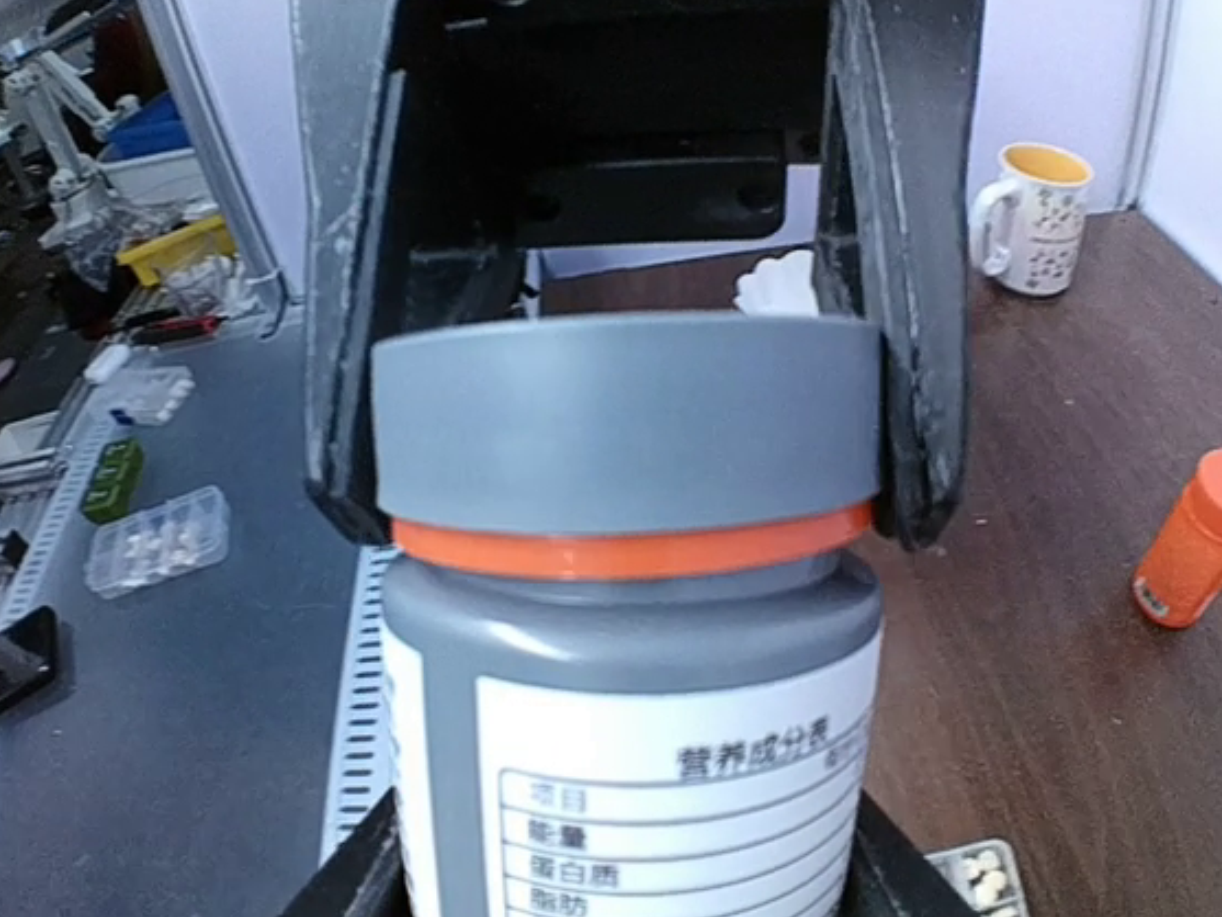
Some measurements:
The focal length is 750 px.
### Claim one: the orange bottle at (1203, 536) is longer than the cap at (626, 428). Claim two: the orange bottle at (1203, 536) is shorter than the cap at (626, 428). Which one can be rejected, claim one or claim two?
Claim two

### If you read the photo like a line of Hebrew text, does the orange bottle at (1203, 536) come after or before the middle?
Before

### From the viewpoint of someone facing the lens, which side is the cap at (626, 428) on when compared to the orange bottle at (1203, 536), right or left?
Right

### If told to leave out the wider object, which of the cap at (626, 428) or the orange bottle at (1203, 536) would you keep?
The cap

